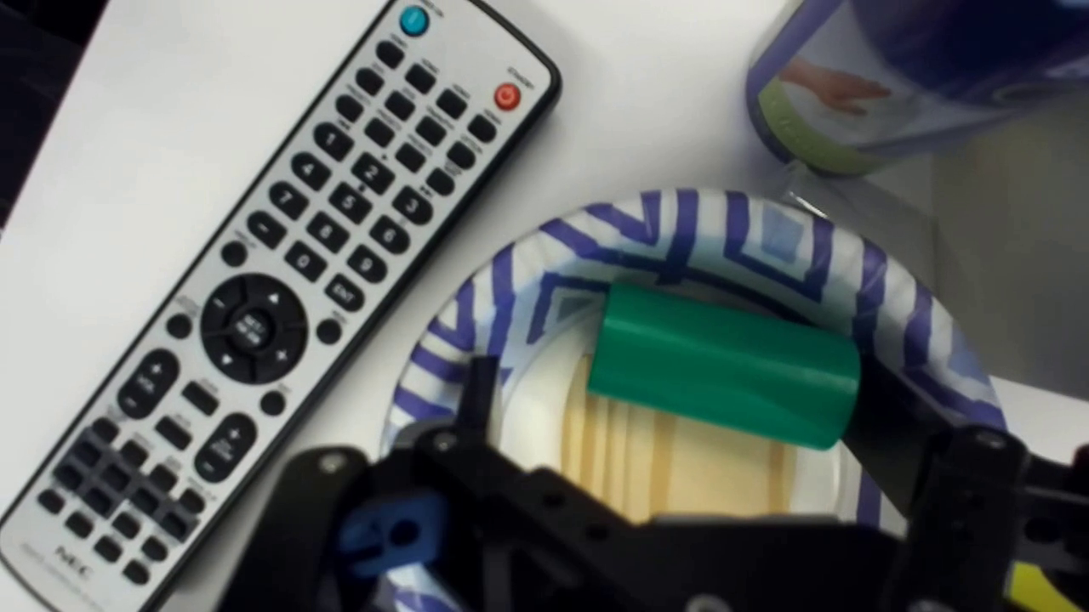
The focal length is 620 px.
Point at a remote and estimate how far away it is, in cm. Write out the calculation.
Position in the image: (440, 90)
Edge pixels: (201, 253), (345, 366)
Apparent size = √((345 − 201)² + (366 − 253)²) = 183 px
Actual size ≈ 4.9 cm
Distance = focal length × actual size ÷ apparent size = 620 × 4.9 ÷ 183 = 16.6 cm
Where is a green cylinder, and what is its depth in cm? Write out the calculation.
Position in the image: (750, 372)
Edge pixels: (598, 337), (855, 398)
Apparent size = √((855 − 598)² + (398 − 337)²) = 264 px
Actual size ≈ 6.2 cm
Distance = focal length × actual size ÷ apparent size = 620 × 6.2 ÷ 264 = 14.6 cm
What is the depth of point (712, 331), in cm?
15.0
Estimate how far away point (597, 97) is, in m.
0.181
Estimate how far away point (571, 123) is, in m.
0.181
